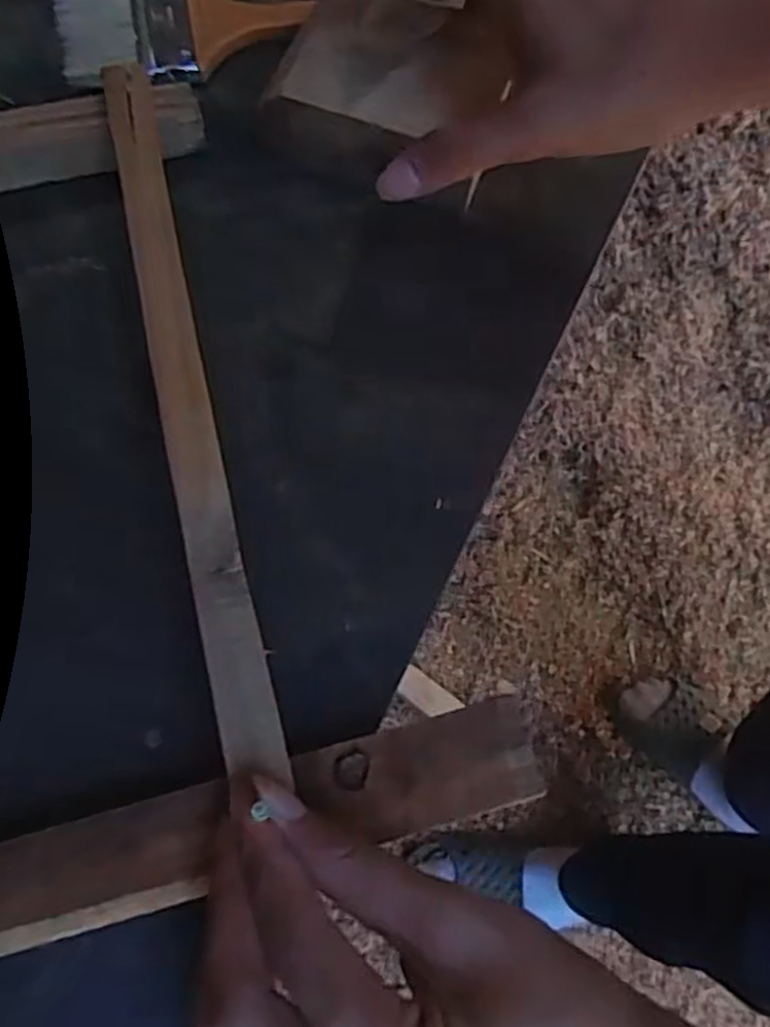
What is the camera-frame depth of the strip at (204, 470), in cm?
31.3
